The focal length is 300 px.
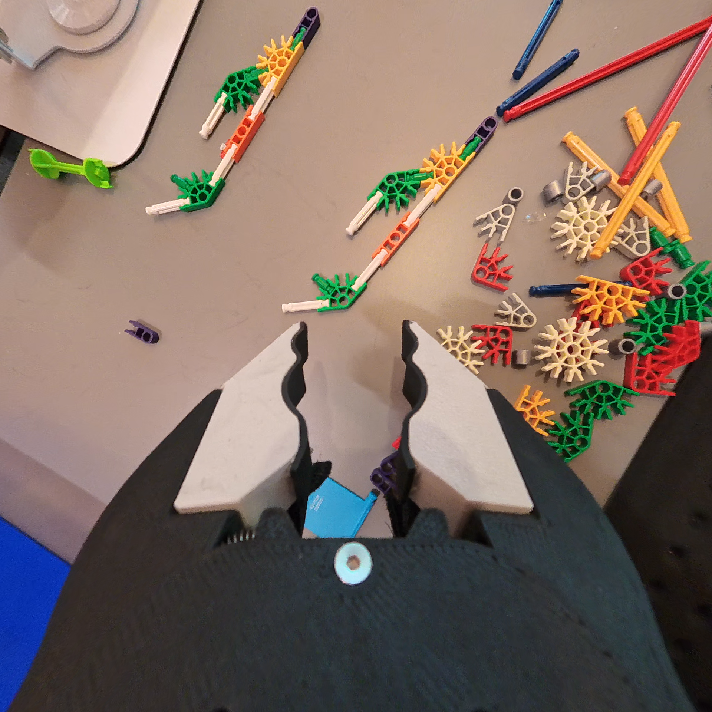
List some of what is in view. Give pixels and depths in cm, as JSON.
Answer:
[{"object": "light blue panel", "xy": [335, 508], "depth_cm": 20.3}, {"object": "purple clip", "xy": [385, 470], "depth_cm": 19.9}]

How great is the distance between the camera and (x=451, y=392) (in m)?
0.090

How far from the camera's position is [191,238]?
0.728ft

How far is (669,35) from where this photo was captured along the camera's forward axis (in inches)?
7.14

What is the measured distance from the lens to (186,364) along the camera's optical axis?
22.1 centimetres

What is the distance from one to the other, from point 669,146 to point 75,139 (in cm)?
41.2

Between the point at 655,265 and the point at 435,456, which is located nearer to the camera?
the point at 435,456

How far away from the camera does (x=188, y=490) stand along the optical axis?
64 millimetres

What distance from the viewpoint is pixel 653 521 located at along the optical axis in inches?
6.50

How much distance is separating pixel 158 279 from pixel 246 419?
20.1 cm

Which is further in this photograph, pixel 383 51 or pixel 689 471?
pixel 383 51

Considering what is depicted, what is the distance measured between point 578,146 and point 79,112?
0.357m

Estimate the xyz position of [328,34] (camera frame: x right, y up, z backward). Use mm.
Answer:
(-19, 226, -210)

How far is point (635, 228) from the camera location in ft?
0.600

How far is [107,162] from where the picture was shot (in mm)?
226

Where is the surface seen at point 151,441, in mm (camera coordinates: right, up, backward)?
(-153, -64, -224)

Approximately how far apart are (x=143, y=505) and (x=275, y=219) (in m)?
0.200

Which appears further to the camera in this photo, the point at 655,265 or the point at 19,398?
the point at 19,398
